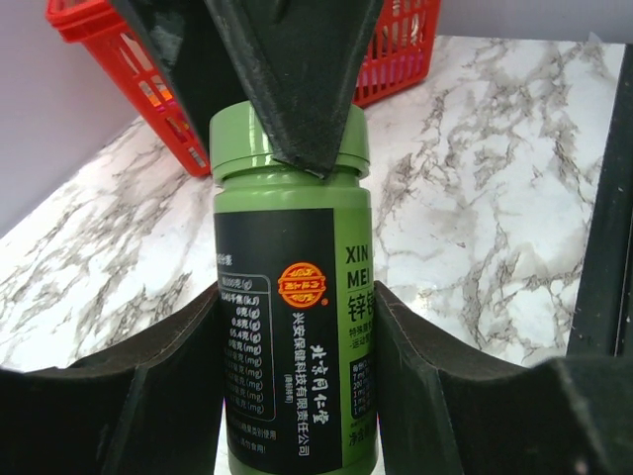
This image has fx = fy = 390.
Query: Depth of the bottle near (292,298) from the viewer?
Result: about 10.1 cm
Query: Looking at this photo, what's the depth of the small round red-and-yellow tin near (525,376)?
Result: no small round red-and-yellow tin in view
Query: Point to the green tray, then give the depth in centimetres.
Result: no green tray visible
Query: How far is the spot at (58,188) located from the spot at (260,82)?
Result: about 65.7 cm
